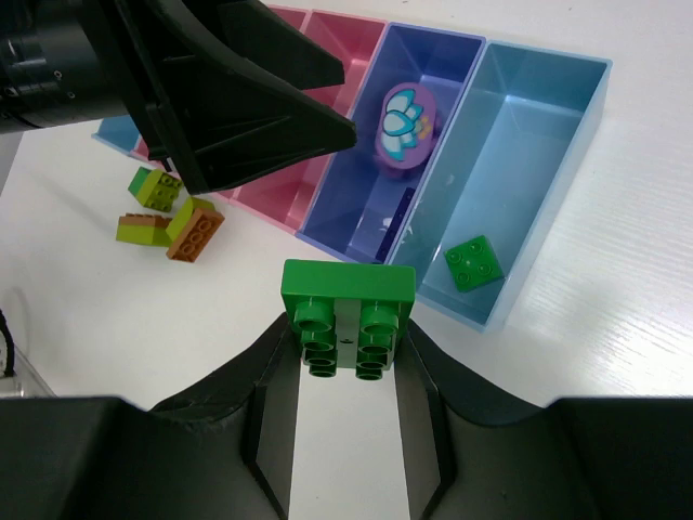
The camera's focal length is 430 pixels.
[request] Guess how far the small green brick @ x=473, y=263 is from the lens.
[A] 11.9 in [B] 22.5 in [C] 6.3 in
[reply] [A]
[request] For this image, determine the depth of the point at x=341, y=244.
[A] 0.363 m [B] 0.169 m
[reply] [A]
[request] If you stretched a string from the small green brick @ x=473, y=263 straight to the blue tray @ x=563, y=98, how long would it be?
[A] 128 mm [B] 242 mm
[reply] [A]
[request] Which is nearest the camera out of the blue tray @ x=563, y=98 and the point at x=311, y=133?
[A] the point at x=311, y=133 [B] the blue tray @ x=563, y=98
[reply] [A]
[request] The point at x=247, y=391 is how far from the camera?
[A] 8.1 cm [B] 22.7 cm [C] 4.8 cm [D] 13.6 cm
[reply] [A]
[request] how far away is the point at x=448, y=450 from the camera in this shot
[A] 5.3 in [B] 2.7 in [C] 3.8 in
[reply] [B]
